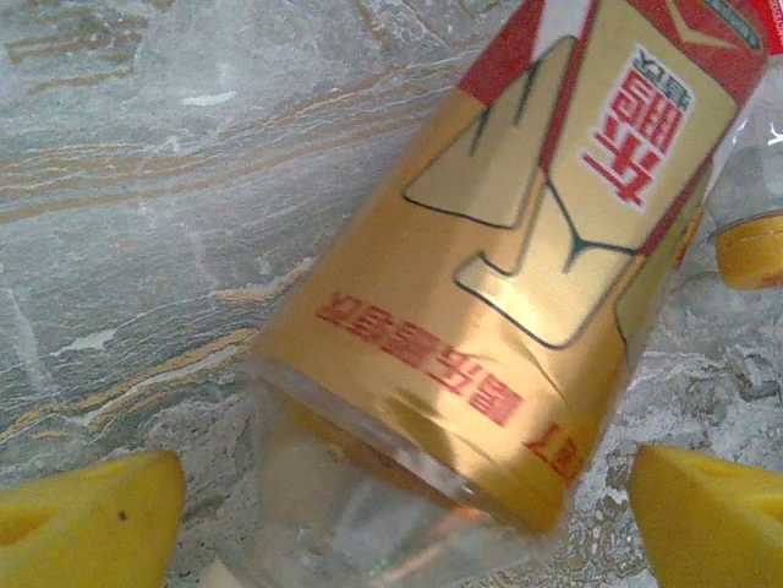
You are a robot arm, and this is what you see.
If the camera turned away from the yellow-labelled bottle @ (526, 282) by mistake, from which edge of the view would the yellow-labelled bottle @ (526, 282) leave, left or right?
right

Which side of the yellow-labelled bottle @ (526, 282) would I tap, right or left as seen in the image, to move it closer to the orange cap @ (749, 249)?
left

